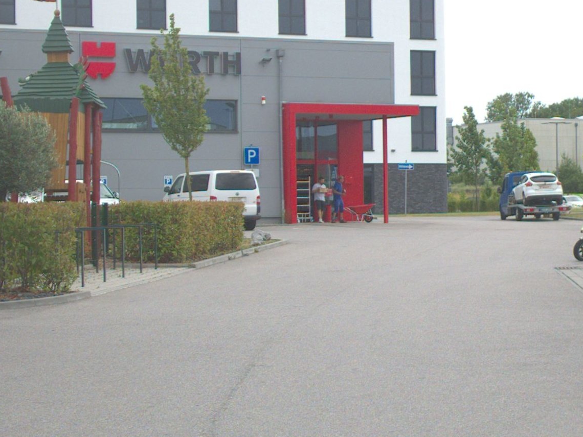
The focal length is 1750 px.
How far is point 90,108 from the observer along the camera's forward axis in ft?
119

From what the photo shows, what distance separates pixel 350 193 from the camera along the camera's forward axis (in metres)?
66.2

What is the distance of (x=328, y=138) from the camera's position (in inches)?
2711

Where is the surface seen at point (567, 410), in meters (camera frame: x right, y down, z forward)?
(1.95, 1.34, 12.30)

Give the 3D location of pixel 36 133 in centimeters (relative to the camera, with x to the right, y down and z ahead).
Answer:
(-431, -143, 2981)

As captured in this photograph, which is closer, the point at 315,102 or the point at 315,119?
the point at 315,102

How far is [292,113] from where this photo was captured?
209 feet

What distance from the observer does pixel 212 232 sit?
33.3m

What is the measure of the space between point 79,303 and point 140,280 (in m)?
4.63

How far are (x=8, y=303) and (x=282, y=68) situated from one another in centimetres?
4231

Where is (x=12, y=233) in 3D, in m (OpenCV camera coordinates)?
(-3.60, 0.20, 22.79)

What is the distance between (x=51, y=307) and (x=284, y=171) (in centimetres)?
4274

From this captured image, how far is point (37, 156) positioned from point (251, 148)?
33.6m

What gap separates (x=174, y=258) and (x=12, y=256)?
29.1 feet

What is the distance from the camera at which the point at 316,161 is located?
6858 centimetres

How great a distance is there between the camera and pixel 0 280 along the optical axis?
22.9 meters

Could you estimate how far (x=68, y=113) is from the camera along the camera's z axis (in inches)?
1427

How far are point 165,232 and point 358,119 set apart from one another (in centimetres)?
3809

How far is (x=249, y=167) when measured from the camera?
188 ft
